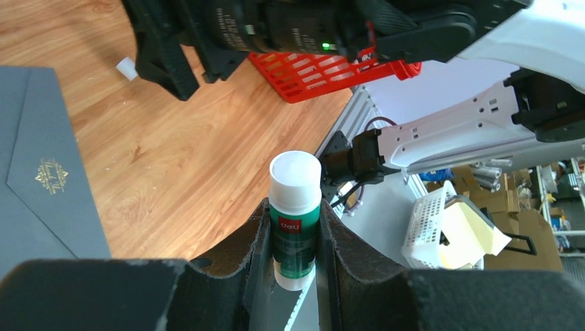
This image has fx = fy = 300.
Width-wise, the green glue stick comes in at 18 mm.
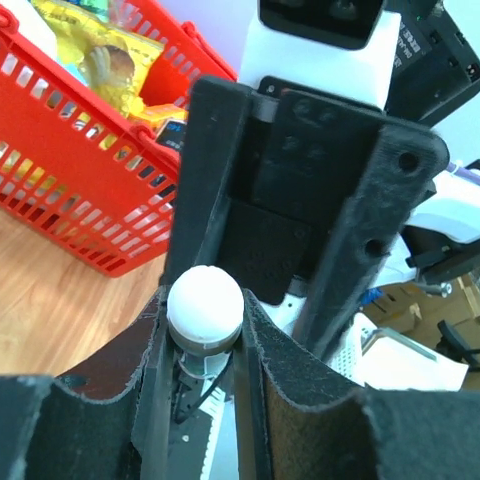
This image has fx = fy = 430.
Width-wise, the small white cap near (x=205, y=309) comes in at 18 mm.
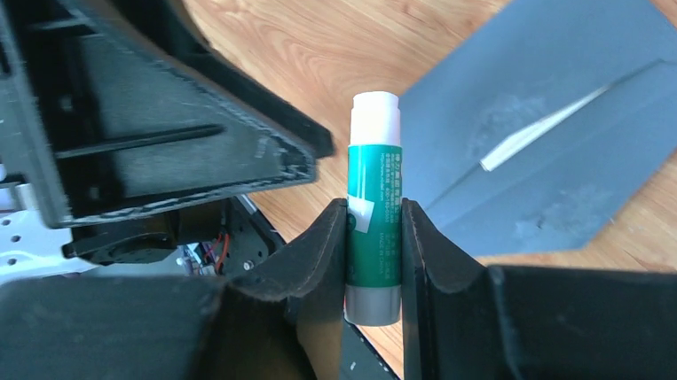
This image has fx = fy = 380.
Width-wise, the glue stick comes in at 17 mm.
